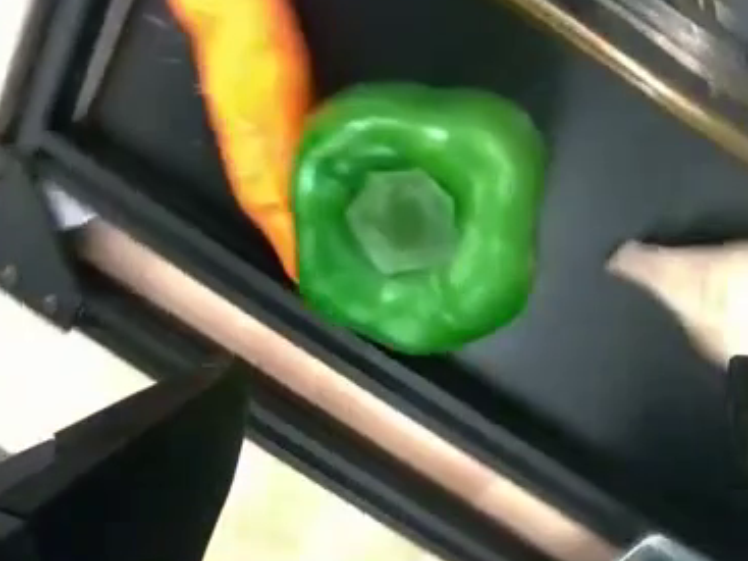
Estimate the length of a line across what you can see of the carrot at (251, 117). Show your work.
Physical size ≈ 3.4 cm
Opposite edges: (212, 131), (313, 97)
Size in pixels = sqrt((313 - 212)^2 + (131 - 97)^2) = 107 px
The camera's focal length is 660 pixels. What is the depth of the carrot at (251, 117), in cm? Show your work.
Distance from the camera = focal length * physical size / size in pixels = 660 * 3.4 / 107 = 21.0 cm
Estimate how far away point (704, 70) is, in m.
0.210
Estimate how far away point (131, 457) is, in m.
0.073
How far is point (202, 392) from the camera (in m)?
0.090
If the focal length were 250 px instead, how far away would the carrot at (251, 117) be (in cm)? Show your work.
Distance from the camera = focal length * physical size / size in pixels = 250 * 3.4 / 107 = 7.9 cm
